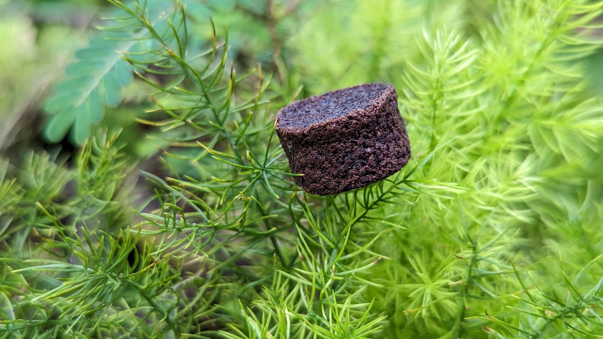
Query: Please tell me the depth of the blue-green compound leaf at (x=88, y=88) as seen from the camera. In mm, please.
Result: ~128 mm
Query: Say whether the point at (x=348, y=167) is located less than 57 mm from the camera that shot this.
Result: nope
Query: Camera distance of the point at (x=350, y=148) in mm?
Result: ~75 mm
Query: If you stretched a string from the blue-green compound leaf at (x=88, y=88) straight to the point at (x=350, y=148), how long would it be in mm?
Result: ~86 mm
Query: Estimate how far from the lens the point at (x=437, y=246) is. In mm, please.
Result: ~100 mm
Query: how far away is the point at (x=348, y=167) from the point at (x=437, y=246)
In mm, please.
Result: ~36 mm
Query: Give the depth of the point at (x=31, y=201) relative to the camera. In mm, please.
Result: ~105 mm
